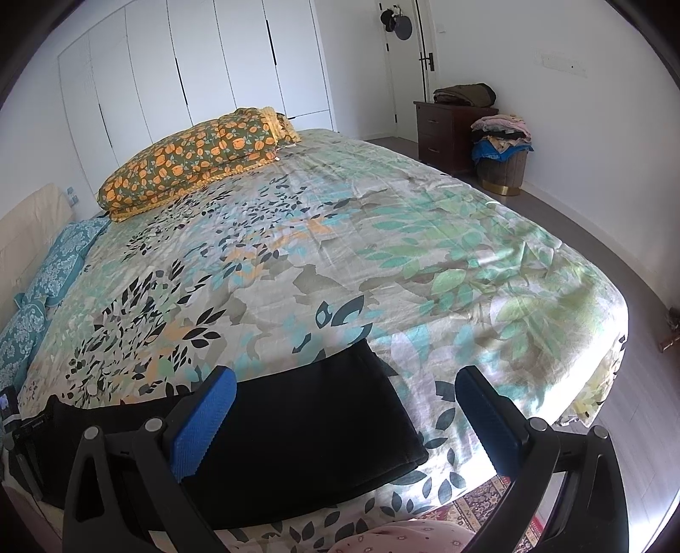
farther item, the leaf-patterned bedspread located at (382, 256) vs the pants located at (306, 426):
The leaf-patterned bedspread
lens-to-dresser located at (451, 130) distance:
52.0 inches
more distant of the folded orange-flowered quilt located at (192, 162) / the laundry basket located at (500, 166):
The laundry basket
